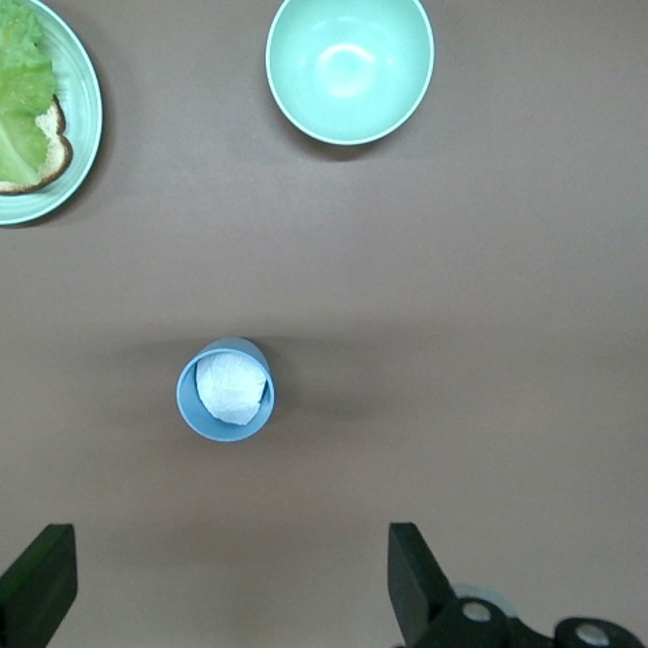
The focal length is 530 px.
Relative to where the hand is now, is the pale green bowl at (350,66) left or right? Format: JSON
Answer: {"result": "right"}
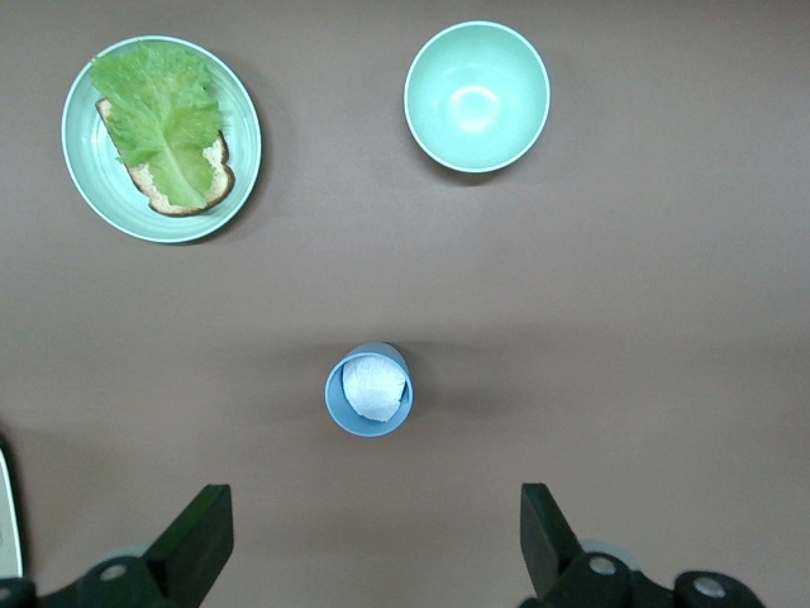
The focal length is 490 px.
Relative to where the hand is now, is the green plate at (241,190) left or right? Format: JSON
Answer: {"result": "left"}
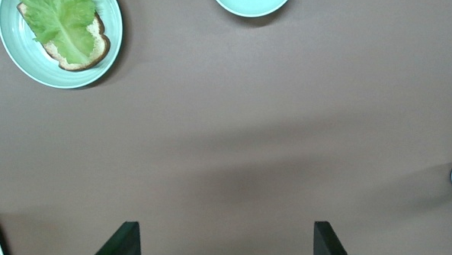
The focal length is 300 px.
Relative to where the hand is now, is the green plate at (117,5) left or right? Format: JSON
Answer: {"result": "left"}
